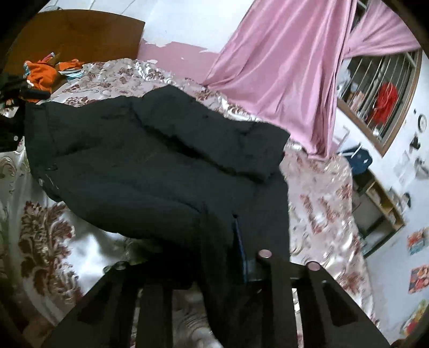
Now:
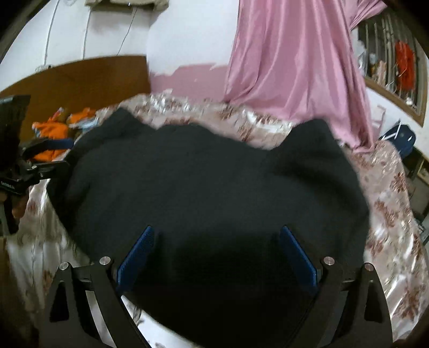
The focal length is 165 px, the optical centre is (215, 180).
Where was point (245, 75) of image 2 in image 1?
[230, 66]
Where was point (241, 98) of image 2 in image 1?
[219, 86]
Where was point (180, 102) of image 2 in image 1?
[163, 75]
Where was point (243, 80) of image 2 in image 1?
[226, 70]
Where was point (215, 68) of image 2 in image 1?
[205, 53]
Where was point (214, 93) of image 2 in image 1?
[196, 75]
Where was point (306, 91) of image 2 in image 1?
[280, 96]
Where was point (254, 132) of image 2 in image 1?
[224, 116]
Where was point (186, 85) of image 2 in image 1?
[172, 61]
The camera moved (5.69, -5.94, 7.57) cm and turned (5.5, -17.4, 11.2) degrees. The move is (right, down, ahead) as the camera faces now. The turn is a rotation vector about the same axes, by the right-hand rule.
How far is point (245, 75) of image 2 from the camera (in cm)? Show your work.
Same point in image 1: (230, 66)
Lens distortion: too large to triangulate
Depth ≈ 96.1 cm
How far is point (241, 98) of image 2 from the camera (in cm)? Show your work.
Same point in image 1: (219, 86)
Lens distortion: too large to triangulate
Depth ≈ 109.9 cm
